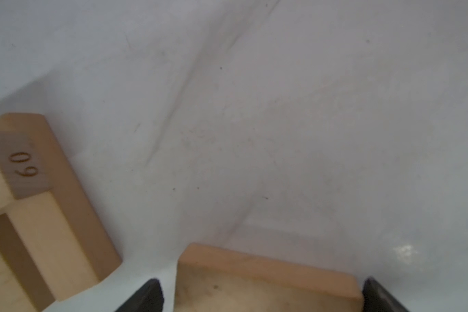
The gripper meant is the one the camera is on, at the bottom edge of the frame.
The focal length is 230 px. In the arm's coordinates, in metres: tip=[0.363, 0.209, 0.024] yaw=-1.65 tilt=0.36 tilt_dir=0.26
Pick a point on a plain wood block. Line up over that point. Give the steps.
Plain wood block: pixel (13, 299)
Where the gripper would land: (257, 291)
Error right in the image ≈ -0.109 m
Error up in the image ≈ -0.009 m
Image right, in the arm's axes = (cos(yaw), sin(yaw)) = (cos(-1.65), sin(-1.65)) = (-0.079, -0.997)
Image up, in the arm's axes = (-sin(yaw), cos(yaw)) = (0.997, -0.079)
Move = error right · image right + error up · image up = -0.109 · (-0.079, -0.997) + (-0.009) · (0.997, -0.079) = (0.000, 0.109) m
Target = tip + move = (0.363, 0.209) + (0.000, 0.109) = (0.363, 0.318) m
Length of the move = √(0.000² + 0.109²) = 0.109 m
Lined up already (within 0.02 m)? 0.109 ≥ 0.02, so no
